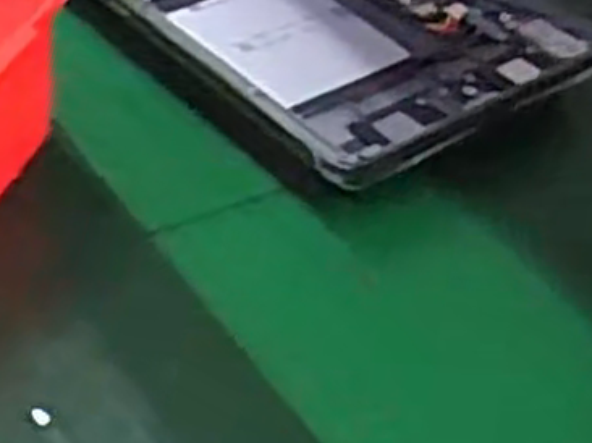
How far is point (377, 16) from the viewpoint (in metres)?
0.53

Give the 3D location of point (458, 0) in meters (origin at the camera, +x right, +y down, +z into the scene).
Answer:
(0.070, -0.096, 0.539)

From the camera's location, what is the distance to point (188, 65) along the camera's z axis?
0.49m

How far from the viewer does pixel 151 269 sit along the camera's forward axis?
0.41 meters

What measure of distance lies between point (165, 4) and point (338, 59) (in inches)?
2.93

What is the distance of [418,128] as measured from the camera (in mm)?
464

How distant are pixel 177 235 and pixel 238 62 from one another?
0.261 feet

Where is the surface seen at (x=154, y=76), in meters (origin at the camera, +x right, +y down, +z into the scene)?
(-0.057, -0.059, 0.497)

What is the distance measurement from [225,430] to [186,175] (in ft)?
0.46

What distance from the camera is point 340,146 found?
0.45 m

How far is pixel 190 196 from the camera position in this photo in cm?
46.5

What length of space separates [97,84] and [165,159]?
0.05 meters

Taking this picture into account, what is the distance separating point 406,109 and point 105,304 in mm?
152

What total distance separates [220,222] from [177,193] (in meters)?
0.02

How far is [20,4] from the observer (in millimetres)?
415

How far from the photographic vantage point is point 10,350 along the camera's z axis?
0.37m

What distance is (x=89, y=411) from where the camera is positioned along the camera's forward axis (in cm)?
35.4

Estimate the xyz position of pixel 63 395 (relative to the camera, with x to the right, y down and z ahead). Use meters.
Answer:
(-0.067, 0.050, 0.356)
